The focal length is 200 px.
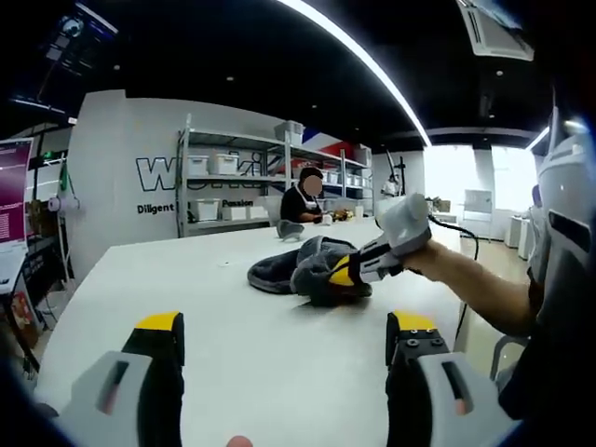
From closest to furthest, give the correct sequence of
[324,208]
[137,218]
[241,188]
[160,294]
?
[160,294]
[137,218]
[241,188]
[324,208]

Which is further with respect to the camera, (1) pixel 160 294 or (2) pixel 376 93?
(2) pixel 376 93

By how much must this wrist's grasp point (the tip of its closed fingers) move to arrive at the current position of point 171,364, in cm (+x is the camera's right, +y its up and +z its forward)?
(-5.0, -1.0, -6.8)

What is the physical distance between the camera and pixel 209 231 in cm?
261.3

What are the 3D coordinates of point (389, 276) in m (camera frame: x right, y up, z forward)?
(0.243, -0.126, 0.437)

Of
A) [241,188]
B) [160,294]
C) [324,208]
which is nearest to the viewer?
[160,294]

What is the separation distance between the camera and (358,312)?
29.6cm

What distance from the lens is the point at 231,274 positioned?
19.10 inches

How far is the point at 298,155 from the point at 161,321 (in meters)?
3.61

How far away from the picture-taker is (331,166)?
4436 millimetres

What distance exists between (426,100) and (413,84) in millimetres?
678

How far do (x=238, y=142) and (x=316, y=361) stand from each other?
2.85 m

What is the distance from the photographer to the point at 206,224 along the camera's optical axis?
209.9 cm

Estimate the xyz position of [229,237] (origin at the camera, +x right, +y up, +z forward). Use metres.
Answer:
(-0.334, -0.060, 1.007)

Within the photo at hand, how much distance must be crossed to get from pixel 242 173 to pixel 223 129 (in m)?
0.79

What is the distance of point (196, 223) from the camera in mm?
2084

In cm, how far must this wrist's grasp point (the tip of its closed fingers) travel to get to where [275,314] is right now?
20.7

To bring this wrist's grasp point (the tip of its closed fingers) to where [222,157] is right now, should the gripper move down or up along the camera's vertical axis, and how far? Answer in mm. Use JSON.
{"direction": "up", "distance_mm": 823}

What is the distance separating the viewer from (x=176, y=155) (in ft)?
7.34

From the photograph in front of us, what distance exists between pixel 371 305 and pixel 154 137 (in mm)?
2920

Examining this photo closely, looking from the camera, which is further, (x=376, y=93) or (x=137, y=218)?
(x=376, y=93)

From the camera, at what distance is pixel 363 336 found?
0.23 m

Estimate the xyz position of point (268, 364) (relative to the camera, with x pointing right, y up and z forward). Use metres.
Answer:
(-0.028, -0.164, 0.188)

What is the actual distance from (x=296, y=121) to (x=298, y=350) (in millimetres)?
4140

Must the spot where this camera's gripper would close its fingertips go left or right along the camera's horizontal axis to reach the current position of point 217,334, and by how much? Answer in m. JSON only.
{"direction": "left", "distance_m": 0.106}

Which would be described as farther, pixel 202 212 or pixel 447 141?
pixel 447 141

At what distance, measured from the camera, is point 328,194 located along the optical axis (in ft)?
13.93
